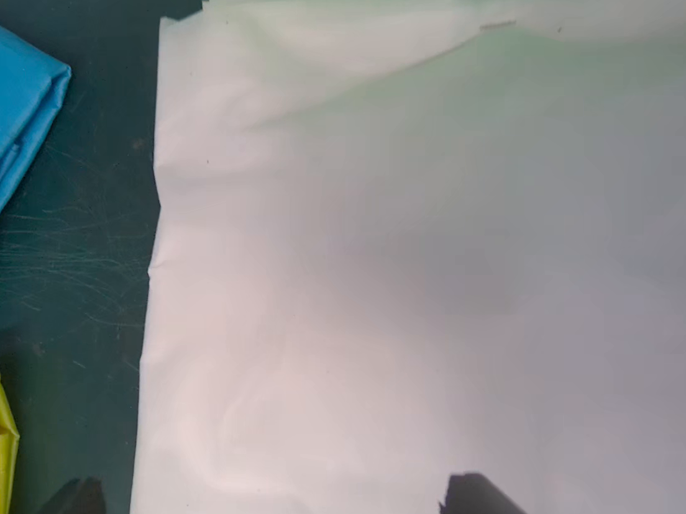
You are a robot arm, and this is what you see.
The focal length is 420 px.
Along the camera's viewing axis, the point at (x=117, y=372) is 8.3 inches out.
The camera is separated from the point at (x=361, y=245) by 7.7 inches.
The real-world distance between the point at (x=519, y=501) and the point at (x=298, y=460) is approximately 3.6 inches.
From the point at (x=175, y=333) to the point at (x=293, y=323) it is 2.6 inches.
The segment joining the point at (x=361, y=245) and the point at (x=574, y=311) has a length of 3.4 inches.
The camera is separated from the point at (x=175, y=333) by 8.0 inches.
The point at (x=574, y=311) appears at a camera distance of 7.3 inches.
